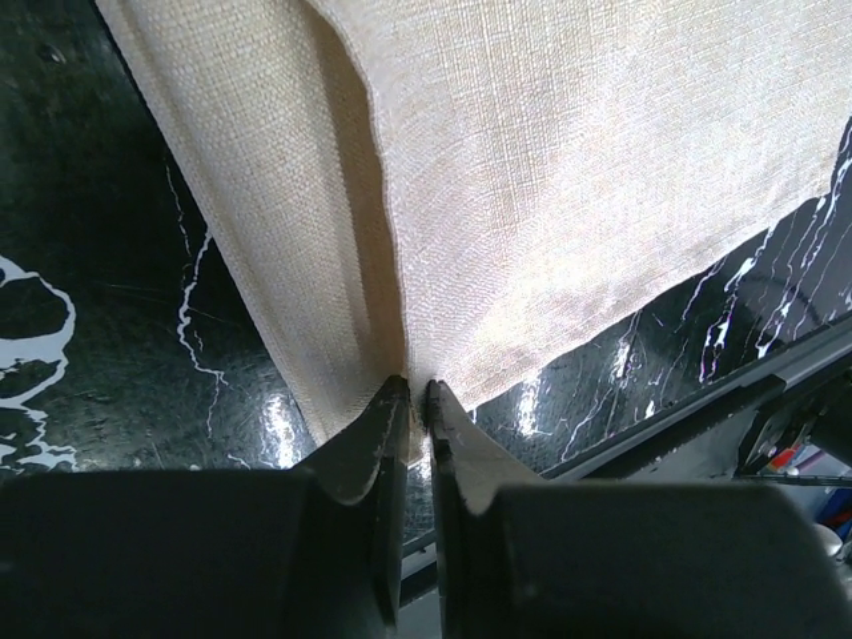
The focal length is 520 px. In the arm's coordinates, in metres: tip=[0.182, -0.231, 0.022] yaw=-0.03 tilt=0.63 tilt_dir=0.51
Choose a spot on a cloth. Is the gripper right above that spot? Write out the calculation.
Cloth: pixel (442, 187)
Where the gripper would land: (416, 386)
Gap right in the image ≈ 0.011 m
Gap up in the image ≈ 0.055 m
Image right, in the arm's axes = (cos(yaw), sin(yaw)) = (cos(-0.03), sin(-0.03)) = (1.000, -0.030)
Image up, in the arm's axes = (-sin(yaw), cos(yaw)) = (0.030, 1.000)
Move = gap right × image right + gap up × image up = 0.011 × (1.000, -0.030) + 0.055 × (0.030, 1.000) = (0.013, 0.055) m
New position = tip + move = (0.182, -0.231) + (0.013, 0.055) = (0.195, -0.176) m
Distance to move = √(0.013² + 0.055²) = 0.057 m
Lined up (within 0.02 m)? 0.057 ≥ 0.02, so no
